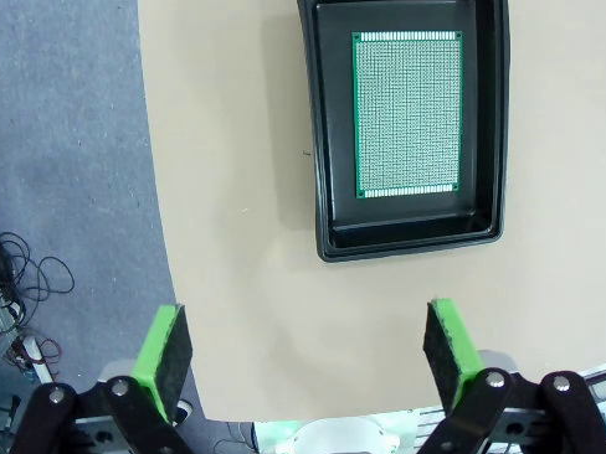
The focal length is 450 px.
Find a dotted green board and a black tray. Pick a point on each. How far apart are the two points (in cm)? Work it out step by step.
Dotted green board: at (407, 72), depth ≈ 30.3 cm
Black tray: at (340, 6), depth ≈ 28.7 cm
Difference across the image ≈ 6.3 cm
Depth difference = 30.3 - 28.7 = 1.6 cm
Distance = √(difference across the image² + depth difference²) = √(6.3² + 1.6²) = 6.5 cm
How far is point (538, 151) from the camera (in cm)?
32.6
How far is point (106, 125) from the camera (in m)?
1.184
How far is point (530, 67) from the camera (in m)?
0.305
